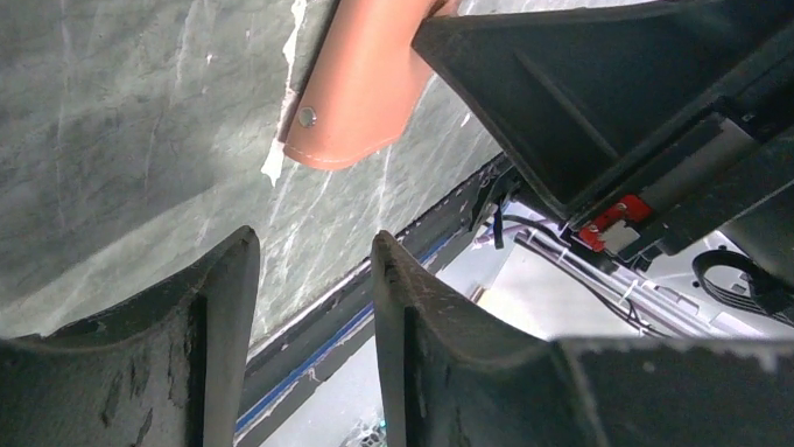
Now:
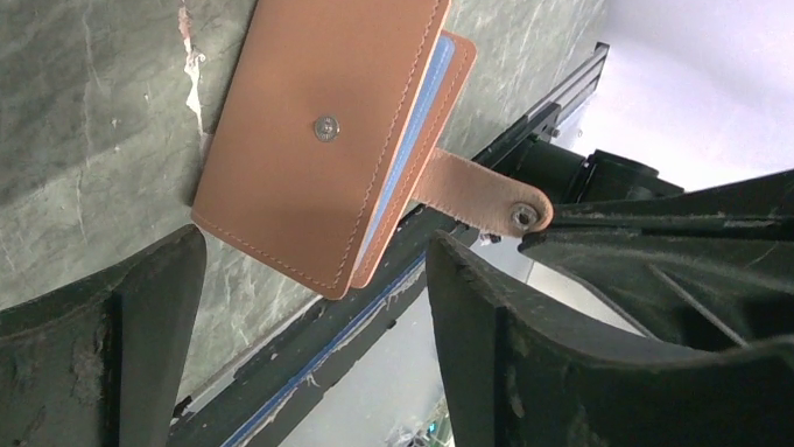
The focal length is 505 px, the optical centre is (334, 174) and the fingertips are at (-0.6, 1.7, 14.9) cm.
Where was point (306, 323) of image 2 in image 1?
[320, 314]
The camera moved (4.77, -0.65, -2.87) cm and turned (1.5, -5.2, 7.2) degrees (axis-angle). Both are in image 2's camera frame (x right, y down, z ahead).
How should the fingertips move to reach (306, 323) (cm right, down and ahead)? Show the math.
In image 1: (320, 314)
Lens distortion: small
With the camera's turn undone = (320, 314) rotated by (-1.5, 5.2, -7.2) degrees = (385, 327)
Disparity in x = 385 - 306 = 79 px
Pixels from centre = 385 - 334 = 51 px
Depth = (focal length * move right - pixels from centre * move ahead) / disparity = (505 * 4.77 - 51 * (-2.87)) / 79 = (2408.85 - (-146.37)) / 79 = 2555.22 / 79 = 32.3 cm
Right of the camera = (x - centre x) * depth / focal length = (306 - 334) * 32.3 / 505 = -1.8 cm
Down from the camera = (y - centre y) * depth / focal length = (323 - 174) * 32.3 / 505 = 9.5 cm
Offset = (right, down, depth) - fingertips = (-1.8, 9.5, 32.3) - (-0.6, 1.7, 14.9) = (-1.2, 7.8, 17.4) cm
If I closed now, would that point be between the fingertips? no
